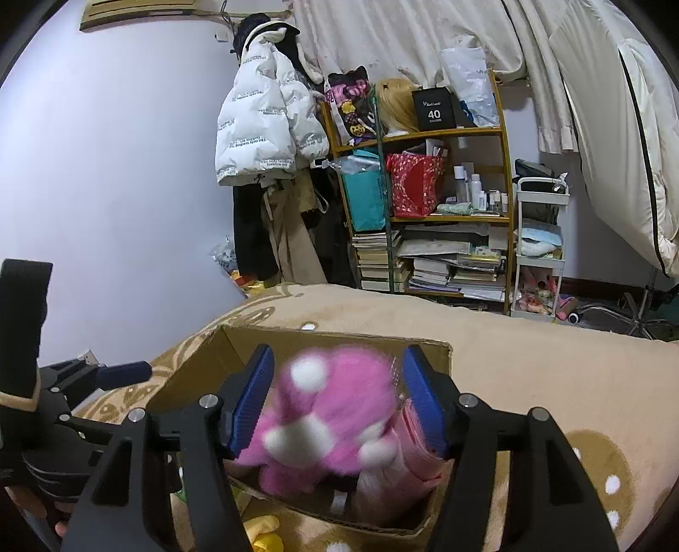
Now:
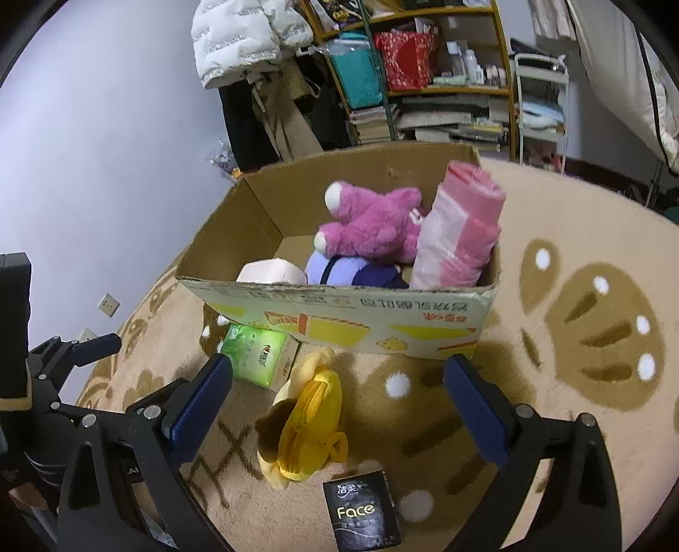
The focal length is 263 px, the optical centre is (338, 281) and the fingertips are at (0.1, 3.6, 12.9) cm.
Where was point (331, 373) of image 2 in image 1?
[272, 539]
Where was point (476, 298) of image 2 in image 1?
[397, 536]
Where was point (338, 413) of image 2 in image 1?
out of view
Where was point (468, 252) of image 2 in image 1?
[405, 491]
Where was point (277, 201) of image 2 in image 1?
[251, 357]
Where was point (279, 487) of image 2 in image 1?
out of view
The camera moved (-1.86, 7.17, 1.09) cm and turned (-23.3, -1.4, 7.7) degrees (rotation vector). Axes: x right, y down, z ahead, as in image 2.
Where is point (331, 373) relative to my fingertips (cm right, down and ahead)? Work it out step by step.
In image 1: (272, 539)
Lens distortion: too large to triangulate
Depth ≈ 16.7 cm
Right of the camera ≈ -0.5 cm
Down from the camera ≈ 6.1 cm
Offset = (right, down, depth) − fingertips = (-0.5, 6.1, 16.7) − (0.1, 3.6, 12.9) = (-0.6, 2.5, 3.8) cm
If I closed now, would that point be between the fingertips? no
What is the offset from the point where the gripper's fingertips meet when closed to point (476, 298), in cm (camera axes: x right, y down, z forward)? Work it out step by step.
In image 1: (397, 536)
Lens distortion: too large to triangulate
Depth ≈ 11.0 cm
Right of the camera ≈ 6.5 cm
Down from the camera ≈ 0.8 cm
Offset = (right, down, depth) − fingertips = (6.5, 0.8, 11.0) − (0.1, 3.6, 12.9) = (6.4, -2.8, -1.9) cm
If I closed now, would that point be between the fingertips? no
